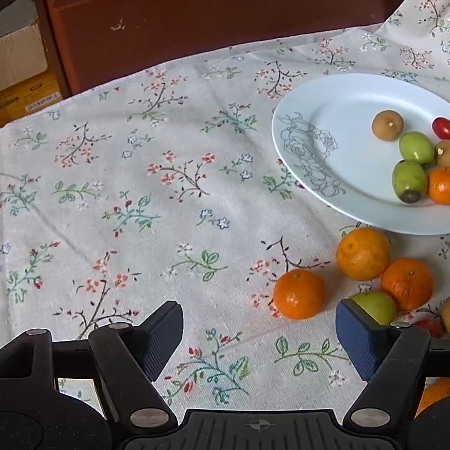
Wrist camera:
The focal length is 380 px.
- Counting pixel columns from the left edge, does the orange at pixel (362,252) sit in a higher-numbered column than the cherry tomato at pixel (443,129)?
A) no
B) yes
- A
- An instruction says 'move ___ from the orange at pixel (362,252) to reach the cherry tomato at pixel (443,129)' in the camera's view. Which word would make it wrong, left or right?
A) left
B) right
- A
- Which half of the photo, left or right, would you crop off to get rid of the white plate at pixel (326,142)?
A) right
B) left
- A
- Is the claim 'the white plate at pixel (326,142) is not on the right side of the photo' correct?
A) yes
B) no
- B
